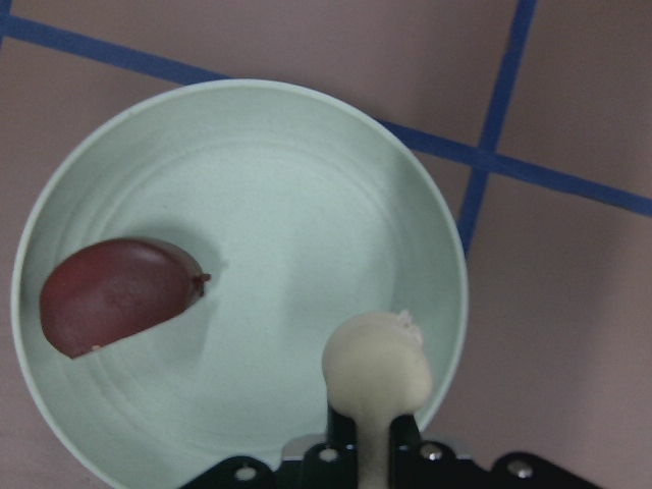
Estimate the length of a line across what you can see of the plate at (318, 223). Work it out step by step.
True span ~ 21.0 cm
Edge pixels: (14, 335), (451, 216)
Apparent span = sqrt((451 - 14)**2 + (335 - 216)**2) = 453 px
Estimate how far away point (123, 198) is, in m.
0.236
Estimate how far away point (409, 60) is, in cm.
25.6
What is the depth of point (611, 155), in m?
0.272
